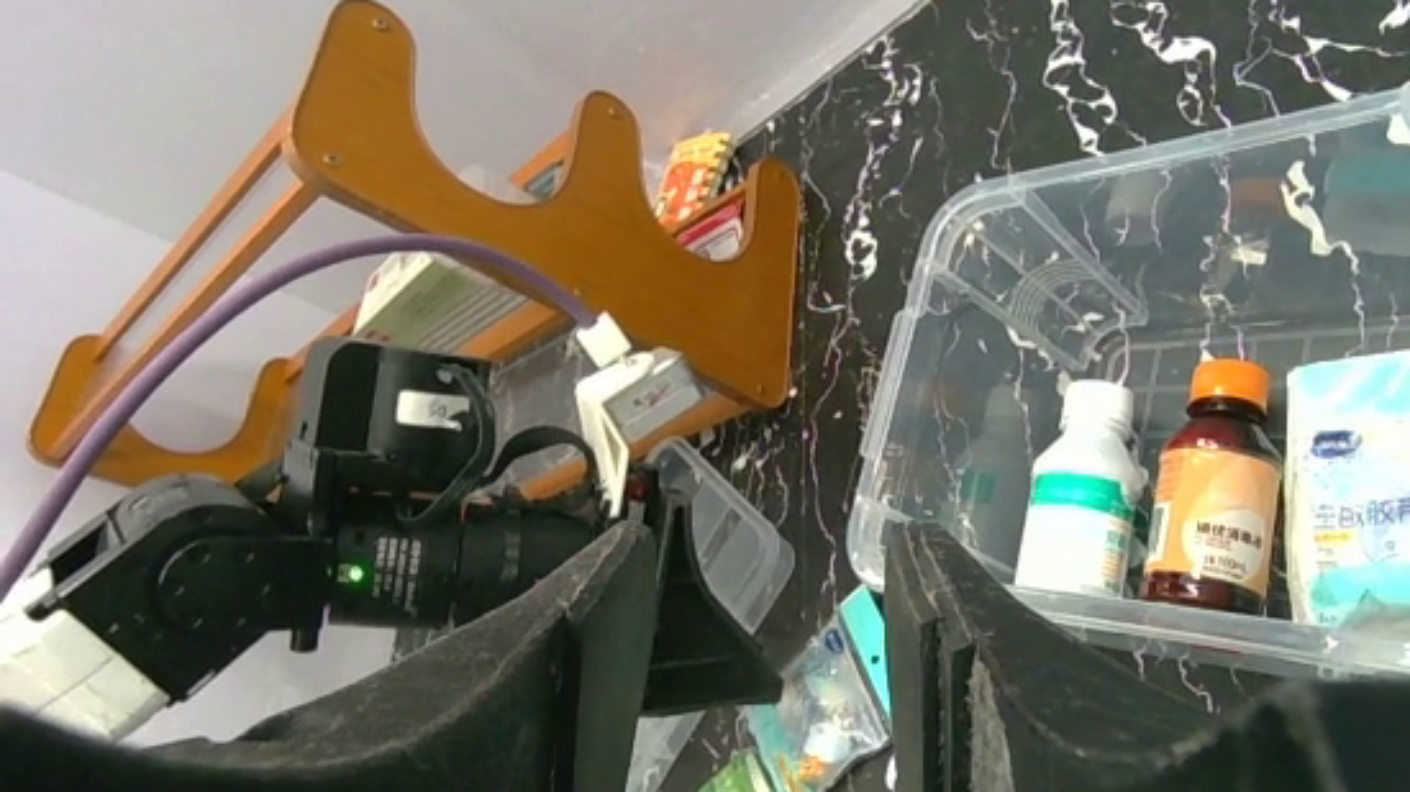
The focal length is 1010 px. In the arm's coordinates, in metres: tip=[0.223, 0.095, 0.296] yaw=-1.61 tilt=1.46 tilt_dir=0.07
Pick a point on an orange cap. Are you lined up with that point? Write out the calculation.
Orange cap: pixel (1221, 378)
Going straight down, the gripper lands at: (1398, 788)
Gap right in the picture ≈ -0.011 m
Gap up in the picture ≈ 0.149 m
Picture right, in the arm's axes = (cos(yaw), sin(yaw)) = (cos(-1.61), sin(-1.61)) = (-0.039, -0.999)
Picture up, in the arm's axes = (-sin(yaw), cos(yaw)) = (0.999, -0.039)
Move = gap right × picture right + gap up × picture up = -0.011 × (-0.039, -0.999) + 0.149 × (0.999, -0.039) = (0.149, 0.005) m
Goal = tip + move = (0.223, 0.095) + (0.149, 0.005) = (0.372, 0.100) m
Distance to move = √(0.149² + 0.005²) = 0.149 m
Lined up (within 0.02 m)? 0.149 ≥ 0.02, so no
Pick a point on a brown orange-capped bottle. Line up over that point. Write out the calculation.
Brown orange-capped bottle: pixel (1211, 552)
Going straight down, the gripper lands at: (1398, 788)
Gap right in the picture ≈ -0.027 m
Gap up in the picture ≈ 0.079 m
Picture right, in the arm's axes = (cos(yaw), sin(yaw)) = (cos(-1.61), sin(-1.61)) = (-0.039, -0.999)
Picture up, in the arm's axes = (-sin(yaw), cos(yaw)) = (0.999, -0.039)
Move = gap right × picture right + gap up × picture up = -0.027 × (-0.039, -0.999) + 0.079 × (0.999, -0.039) = (0.080, 0.024) m
Goal = tip + move = (0.223, 0.095) + (0.080, 0.024) = (0.303, 0.119) m
Distance to move = √(0.080² + 0.024²) = 0.084 m
Already lined up (within 0.02 m)? 0.084 ≥ 0.02, so no
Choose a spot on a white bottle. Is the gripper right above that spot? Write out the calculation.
White bottle: pixel (1085, 480)
Going straight down, the gripper lands at: (1398, 788)
Gap right in the picture ≈ -0.071 m
Gap up in the picture ≈ 0.124 m
Picture right, in the arm's axes = (cos(yaw), sin(yaw)) = (cos(-1.61), sin(-1.61)) = (-0.039, -0.999)
Picture up, in the arm's axes = (-sin(yaw), cos(yaw)) = (0.999, -0.039)
Move = gap right × picture right + gap up × picture up = -0.071 × (-0.039, -0.999) + 0.124 × (0.999, -0.039) = (0.127, 0.066) m
Goal = tip + move = (0.223, 0.095) + (0.127, 0.066) = (0.350, 0.161) m
Distance to move = √(0.127² + 0.066²) = 0.143 m
Lined up (within 0.02 m)? 0.143 ≥ 0.02, so no
